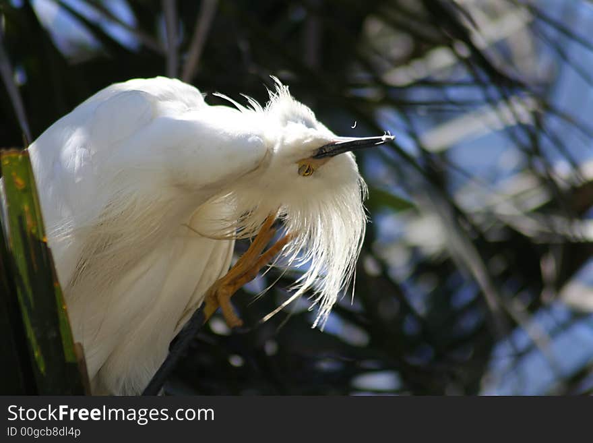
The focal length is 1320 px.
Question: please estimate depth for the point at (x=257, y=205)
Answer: 1.25 m

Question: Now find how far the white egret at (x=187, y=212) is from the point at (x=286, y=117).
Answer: 0.13 m

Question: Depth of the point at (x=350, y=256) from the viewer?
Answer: 1.27 m

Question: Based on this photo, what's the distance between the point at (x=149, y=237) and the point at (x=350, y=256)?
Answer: 0.19 m

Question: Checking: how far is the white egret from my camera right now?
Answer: 1.22 m

